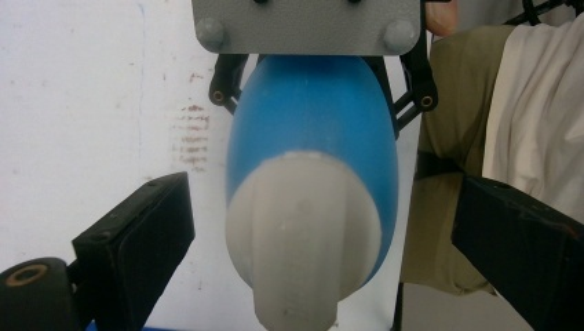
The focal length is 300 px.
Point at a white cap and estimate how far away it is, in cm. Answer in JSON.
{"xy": [303, 226], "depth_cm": 5.3}
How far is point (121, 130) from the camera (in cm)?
32.9
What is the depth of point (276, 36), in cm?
6.2
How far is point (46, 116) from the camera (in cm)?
33.4
